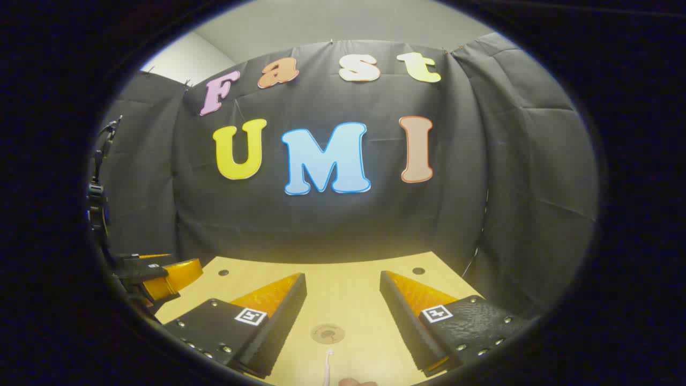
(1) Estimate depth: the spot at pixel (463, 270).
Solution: 696 millimetres
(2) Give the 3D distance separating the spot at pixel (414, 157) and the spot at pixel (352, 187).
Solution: 263 millimetres
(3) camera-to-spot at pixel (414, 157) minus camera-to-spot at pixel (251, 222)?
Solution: -114 millimetres
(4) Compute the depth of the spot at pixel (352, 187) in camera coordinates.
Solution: 610 millimetres
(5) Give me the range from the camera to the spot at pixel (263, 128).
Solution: 594 millimetres
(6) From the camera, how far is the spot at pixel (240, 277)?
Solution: 578 millimetres
